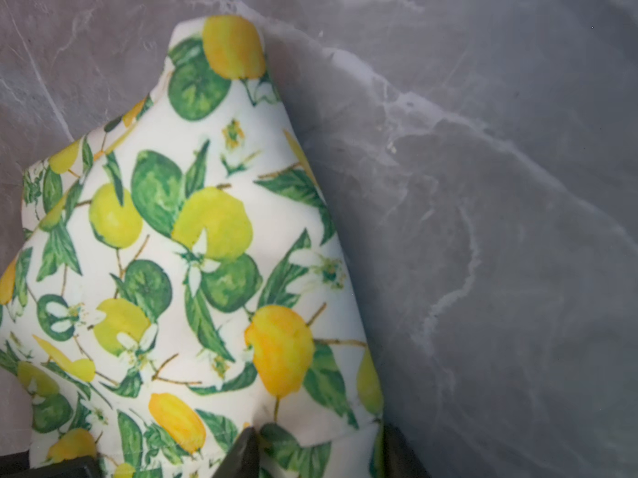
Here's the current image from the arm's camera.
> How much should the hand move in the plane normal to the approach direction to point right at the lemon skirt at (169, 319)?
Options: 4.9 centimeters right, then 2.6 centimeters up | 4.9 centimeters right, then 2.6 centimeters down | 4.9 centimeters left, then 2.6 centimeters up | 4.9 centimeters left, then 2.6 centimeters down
4.9 centimeters left, then 2.6 centimeters up
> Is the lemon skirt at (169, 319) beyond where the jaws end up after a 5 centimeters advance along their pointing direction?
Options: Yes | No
No
